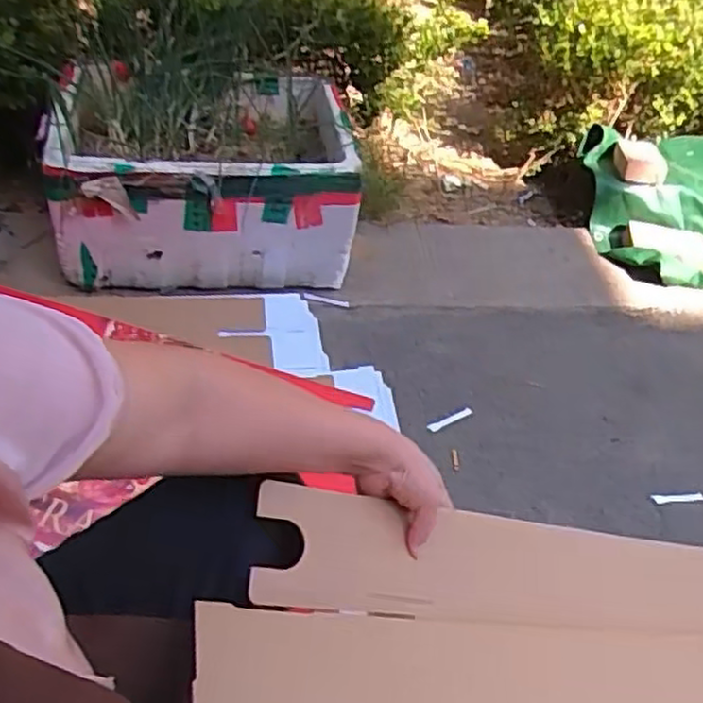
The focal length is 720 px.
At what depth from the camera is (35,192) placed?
1.667m

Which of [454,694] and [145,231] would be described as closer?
[454,694]

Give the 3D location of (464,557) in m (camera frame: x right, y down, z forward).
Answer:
(0.111, 0.201, 0.706)

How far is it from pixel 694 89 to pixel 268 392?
1721 millimetres

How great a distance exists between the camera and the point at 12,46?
139.2 centimetres

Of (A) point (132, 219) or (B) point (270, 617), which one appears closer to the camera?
(B) point (270, 617)

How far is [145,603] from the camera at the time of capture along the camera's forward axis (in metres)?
0.580

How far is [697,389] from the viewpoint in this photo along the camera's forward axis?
4.787 ft

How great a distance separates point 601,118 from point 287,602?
1.752m

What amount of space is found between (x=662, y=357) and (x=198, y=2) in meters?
1.218

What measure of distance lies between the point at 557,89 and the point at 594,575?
1661 mm

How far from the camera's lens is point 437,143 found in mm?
2073

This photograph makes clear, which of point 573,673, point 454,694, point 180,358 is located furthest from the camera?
point 573,673

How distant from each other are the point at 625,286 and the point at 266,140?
2.962ft

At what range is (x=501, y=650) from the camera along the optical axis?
0.699 metres

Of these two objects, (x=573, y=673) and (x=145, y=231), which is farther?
(x=145, y=231)

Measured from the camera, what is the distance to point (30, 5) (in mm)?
1398

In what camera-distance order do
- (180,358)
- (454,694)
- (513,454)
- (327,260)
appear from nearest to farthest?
1. (180,358)
2. (454,694)
3. (513,454)
4. (327,260)

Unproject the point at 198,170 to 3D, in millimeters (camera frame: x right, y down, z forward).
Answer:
(-279, -331, 1317)

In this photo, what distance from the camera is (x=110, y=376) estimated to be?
1.265 feet

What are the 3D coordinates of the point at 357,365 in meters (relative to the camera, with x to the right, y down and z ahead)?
(0.012, 0.026, 1.391)

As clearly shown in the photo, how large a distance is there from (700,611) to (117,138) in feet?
4.386

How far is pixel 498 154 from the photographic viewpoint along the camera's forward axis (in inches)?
84.94
